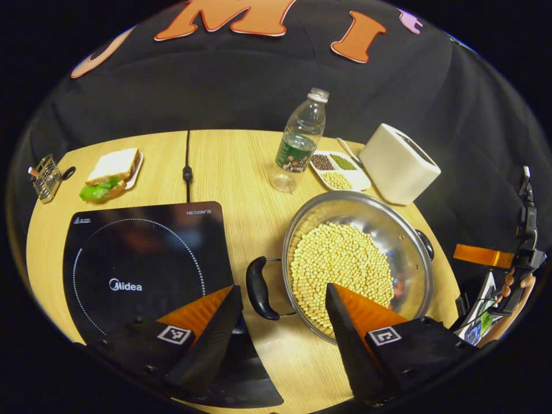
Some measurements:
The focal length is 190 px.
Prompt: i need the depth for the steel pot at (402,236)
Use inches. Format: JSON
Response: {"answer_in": 10.2}

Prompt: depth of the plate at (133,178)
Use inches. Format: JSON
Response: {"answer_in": 10.3}

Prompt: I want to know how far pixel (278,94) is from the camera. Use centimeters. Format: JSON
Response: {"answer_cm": 40.9}

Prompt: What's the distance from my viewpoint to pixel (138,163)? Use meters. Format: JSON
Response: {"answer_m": 0.291}

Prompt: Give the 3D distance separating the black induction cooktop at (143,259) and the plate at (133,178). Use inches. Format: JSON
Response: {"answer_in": 8.2}

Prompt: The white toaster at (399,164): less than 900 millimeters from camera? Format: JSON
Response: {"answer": true}

